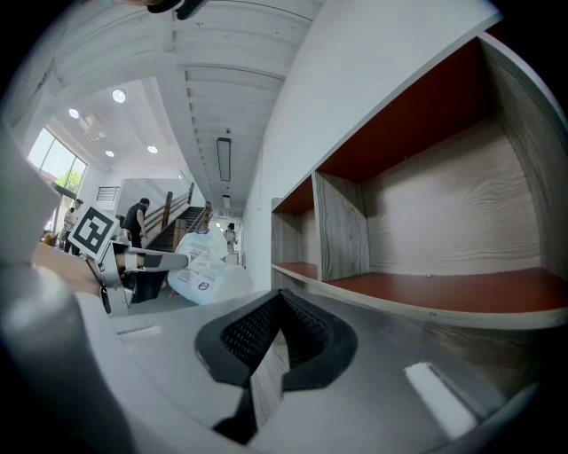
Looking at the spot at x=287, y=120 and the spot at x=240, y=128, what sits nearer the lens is the spot at x=287, y=120.
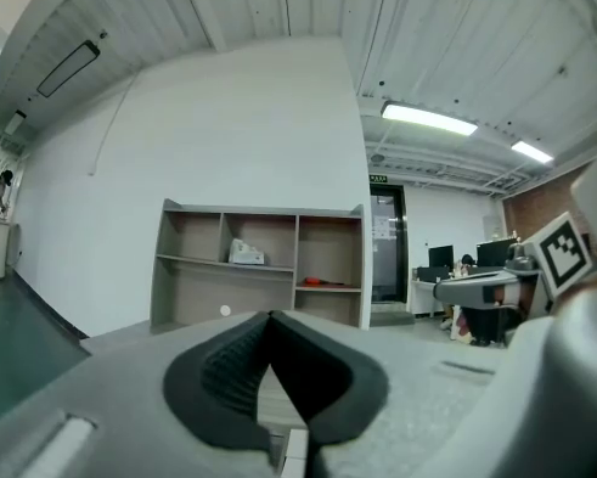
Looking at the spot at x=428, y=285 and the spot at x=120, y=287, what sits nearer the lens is the spot at x=120, y=287.
